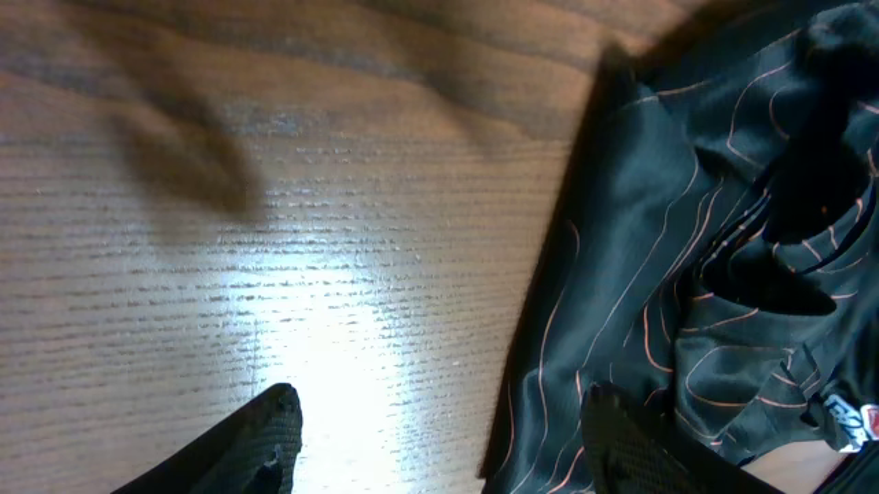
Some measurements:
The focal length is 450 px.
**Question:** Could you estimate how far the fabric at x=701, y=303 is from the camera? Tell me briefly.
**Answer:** Looks like 7.7 in.

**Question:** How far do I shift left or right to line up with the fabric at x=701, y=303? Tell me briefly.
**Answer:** 4.5 in right or so.

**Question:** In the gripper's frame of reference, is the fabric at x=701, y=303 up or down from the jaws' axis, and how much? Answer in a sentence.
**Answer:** Move 1.4 in down.

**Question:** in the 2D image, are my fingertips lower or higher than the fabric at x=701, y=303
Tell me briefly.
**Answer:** In the 2D image, the fingertips appear lower than the fabric at x=701, y=303.

